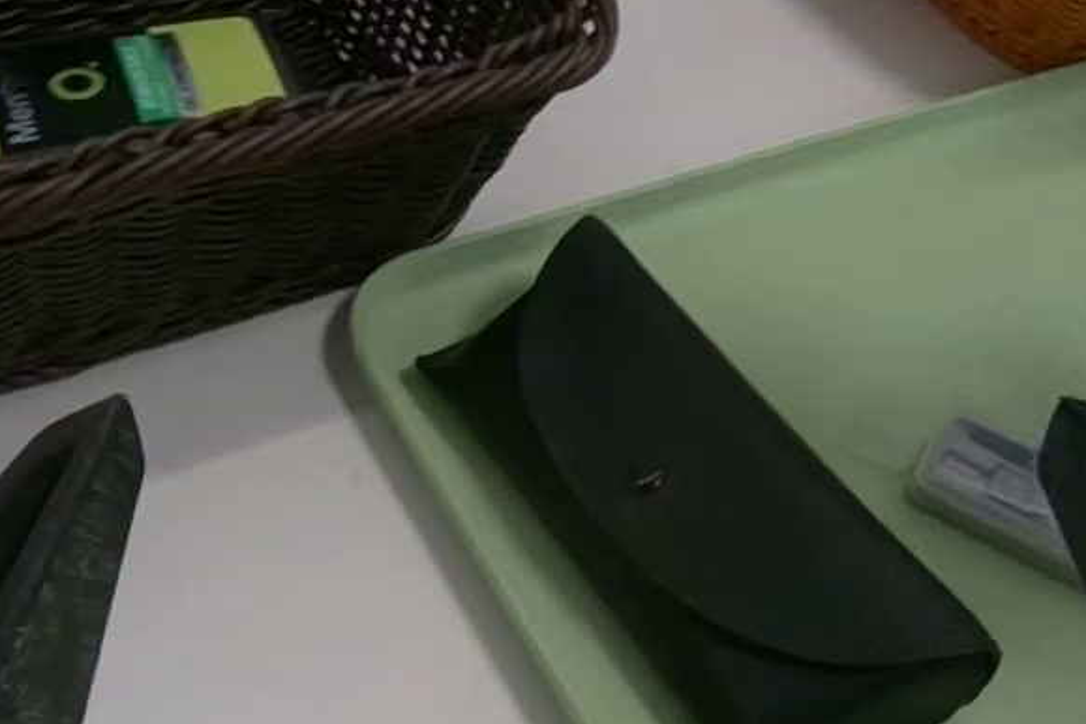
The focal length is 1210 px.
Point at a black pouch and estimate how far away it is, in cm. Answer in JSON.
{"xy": [822, 655], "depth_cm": 28.7}
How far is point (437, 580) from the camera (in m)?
0.33
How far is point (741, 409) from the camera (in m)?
0.33
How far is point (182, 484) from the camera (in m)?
0.34
